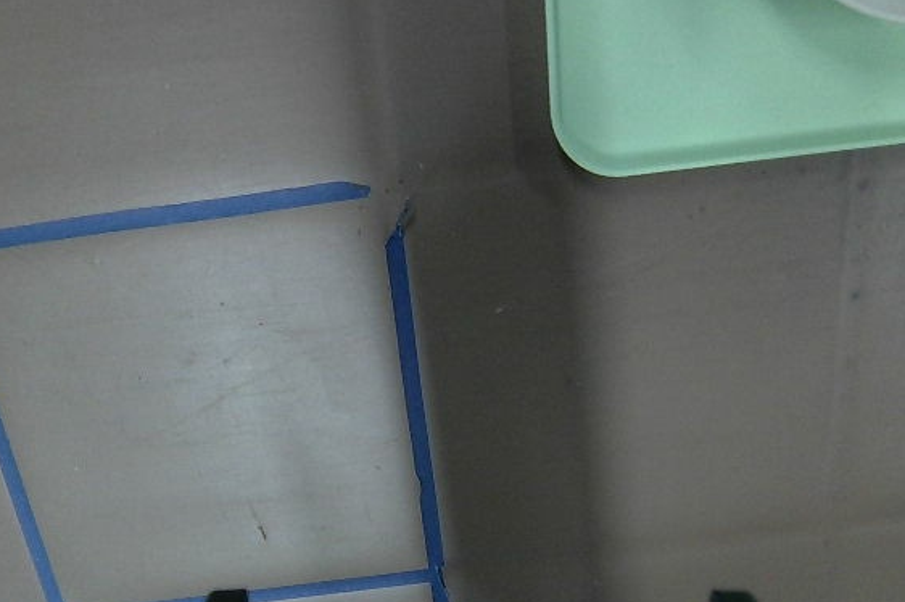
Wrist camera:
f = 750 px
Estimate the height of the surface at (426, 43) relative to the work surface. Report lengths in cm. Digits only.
0.0
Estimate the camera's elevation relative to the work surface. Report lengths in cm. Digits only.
39.6
